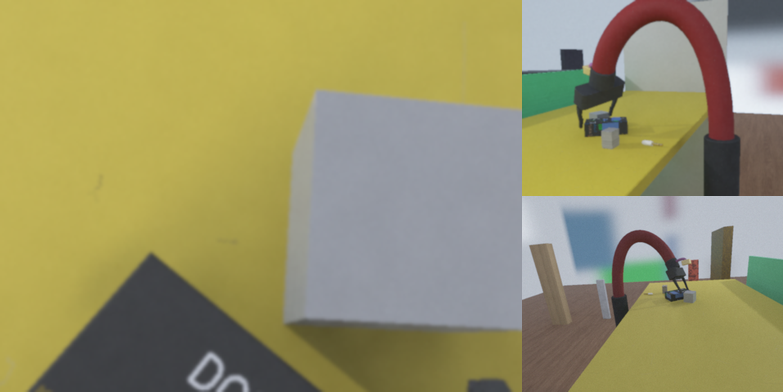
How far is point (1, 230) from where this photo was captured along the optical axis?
17.3 centimetres

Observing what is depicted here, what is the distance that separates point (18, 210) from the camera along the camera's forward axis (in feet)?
0.572

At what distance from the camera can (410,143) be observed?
0.134m

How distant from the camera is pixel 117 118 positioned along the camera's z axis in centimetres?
18.1

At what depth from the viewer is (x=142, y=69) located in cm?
18.5

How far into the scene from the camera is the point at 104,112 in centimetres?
18.1

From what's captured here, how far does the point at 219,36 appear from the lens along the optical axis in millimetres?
188
